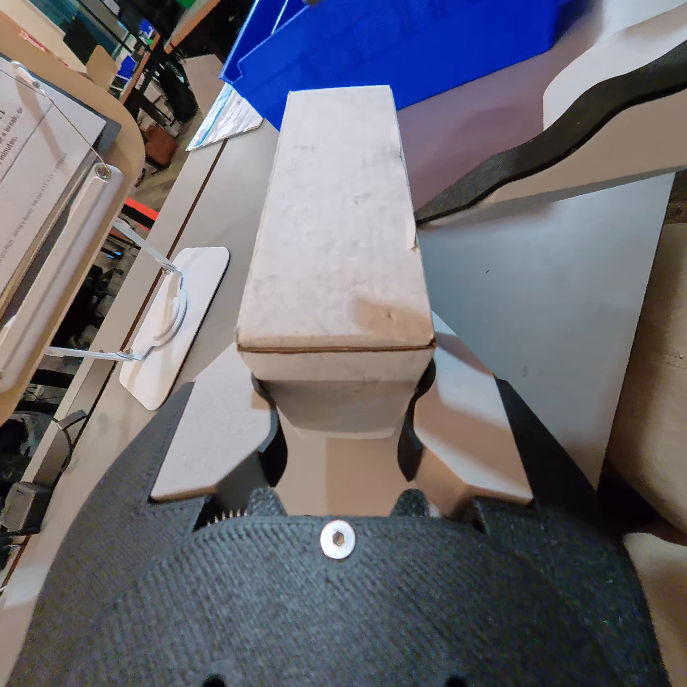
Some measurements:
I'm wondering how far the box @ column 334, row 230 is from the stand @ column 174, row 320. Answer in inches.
Approximately 14.3 in.
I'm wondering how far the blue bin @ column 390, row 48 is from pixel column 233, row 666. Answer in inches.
Approximately 13.4 in.
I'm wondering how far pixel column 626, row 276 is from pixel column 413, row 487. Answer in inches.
Approximately 6.0 in.
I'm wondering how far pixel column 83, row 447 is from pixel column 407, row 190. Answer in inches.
Approximately 22.3 in.
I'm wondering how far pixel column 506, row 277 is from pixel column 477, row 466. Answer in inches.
Approximately 5.6 in.
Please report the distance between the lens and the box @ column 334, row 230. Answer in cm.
It's about 9.1 cm away.
